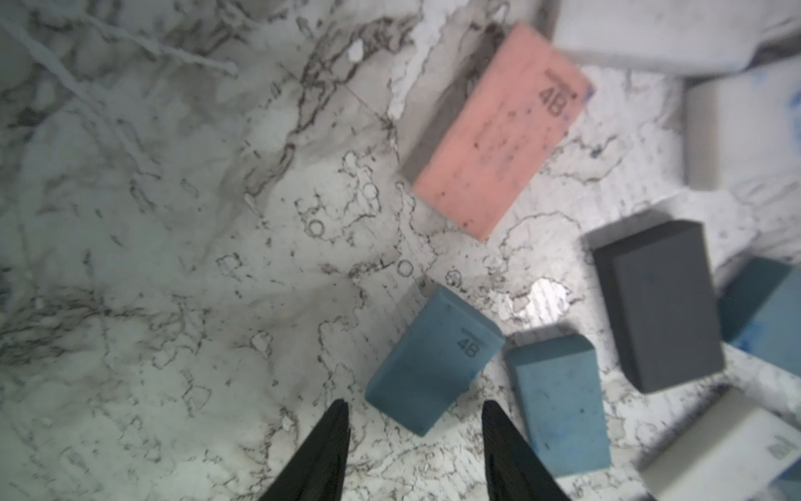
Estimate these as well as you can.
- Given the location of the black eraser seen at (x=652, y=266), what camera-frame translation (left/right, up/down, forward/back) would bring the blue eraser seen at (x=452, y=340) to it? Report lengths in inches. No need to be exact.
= right by 2 / up by 1 / back by 0
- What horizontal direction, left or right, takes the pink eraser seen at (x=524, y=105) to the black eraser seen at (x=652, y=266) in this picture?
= right
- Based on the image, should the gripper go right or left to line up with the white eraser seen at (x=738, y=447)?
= right
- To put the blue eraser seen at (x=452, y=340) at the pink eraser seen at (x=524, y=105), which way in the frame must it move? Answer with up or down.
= up
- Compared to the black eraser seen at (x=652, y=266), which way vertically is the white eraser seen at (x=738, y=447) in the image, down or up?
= down
